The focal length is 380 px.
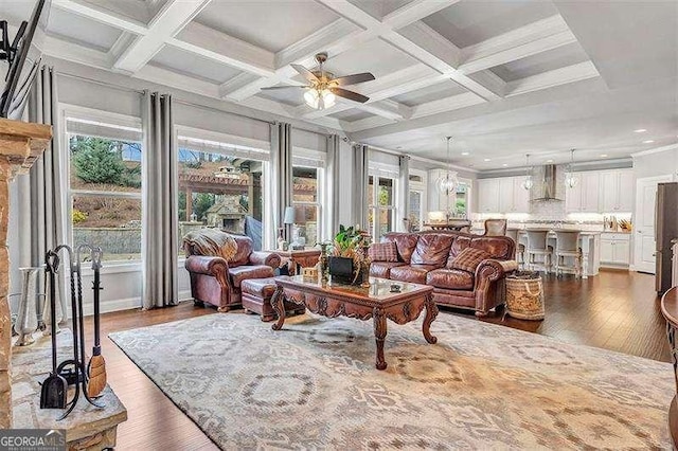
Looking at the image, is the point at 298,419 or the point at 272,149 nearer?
the point at 298,419

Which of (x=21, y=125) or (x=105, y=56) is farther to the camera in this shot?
(x=105, y=56)

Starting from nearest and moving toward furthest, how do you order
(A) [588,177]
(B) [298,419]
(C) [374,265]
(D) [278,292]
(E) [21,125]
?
(E) [21,125] → (B) [298,419] → (D) [278,292] → (C) [374,265] → (A) [588,177]

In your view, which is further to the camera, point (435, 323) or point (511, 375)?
point (435, 323)

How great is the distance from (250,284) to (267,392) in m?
1.95

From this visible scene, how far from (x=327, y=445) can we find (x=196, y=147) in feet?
15.0

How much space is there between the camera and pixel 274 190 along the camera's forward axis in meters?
6.13

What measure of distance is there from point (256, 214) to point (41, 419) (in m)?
4.74

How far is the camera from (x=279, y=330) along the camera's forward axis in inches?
149

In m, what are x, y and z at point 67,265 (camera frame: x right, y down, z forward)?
(-3.12, 0.46, 4.34)

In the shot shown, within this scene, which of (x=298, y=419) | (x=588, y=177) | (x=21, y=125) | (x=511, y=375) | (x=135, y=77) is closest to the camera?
(x=21, y=125)

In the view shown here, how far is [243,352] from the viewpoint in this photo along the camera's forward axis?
3215mm

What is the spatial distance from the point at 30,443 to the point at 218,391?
1453 mm

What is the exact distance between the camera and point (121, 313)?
452 centimetres

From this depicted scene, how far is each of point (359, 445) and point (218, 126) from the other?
16.0 ft

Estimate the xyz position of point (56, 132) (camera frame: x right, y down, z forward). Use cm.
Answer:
(-307, -101, 411)

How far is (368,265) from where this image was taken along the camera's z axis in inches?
138

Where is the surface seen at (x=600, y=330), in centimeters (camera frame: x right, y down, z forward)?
(273, 110, 395)

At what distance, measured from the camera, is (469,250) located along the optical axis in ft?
16.5

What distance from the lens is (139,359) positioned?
304 centimetres

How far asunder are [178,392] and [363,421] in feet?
4.10

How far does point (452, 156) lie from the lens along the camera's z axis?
30.6ft

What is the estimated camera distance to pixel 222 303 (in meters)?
4.54
